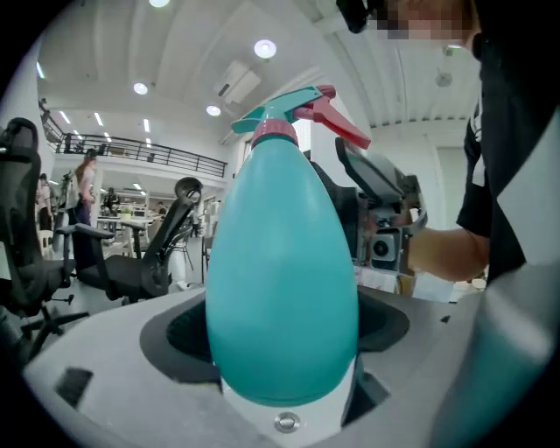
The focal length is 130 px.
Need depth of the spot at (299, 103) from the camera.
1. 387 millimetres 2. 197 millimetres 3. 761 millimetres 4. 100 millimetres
4
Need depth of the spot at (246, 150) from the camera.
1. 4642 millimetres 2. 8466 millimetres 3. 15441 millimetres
1
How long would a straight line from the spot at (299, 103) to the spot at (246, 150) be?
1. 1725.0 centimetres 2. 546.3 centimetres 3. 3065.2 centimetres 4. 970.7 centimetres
2
